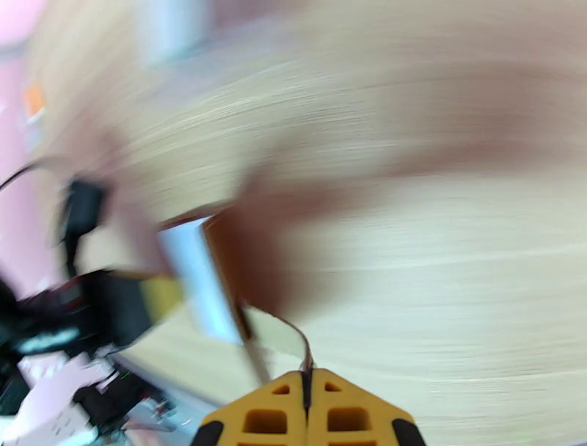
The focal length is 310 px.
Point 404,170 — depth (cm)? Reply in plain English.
Point 404,170 has a depth from the camera of 14.0 centimetres.
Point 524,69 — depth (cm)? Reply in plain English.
Point 524,69 has a depth from the camera of 9.4 centimetres.
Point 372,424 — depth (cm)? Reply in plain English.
Point 372,424 has a depth from the camera of 6.1 centimetres.
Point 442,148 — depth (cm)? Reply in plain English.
Point 442,148 has a depth from the camera of 12.8 centimetres.
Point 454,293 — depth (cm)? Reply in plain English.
Point 454,293 has a depth from the camera of 14.8 centimetres.
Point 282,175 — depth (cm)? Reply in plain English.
Point 282,175 has a depth from the camera of 17.0 centimetres.
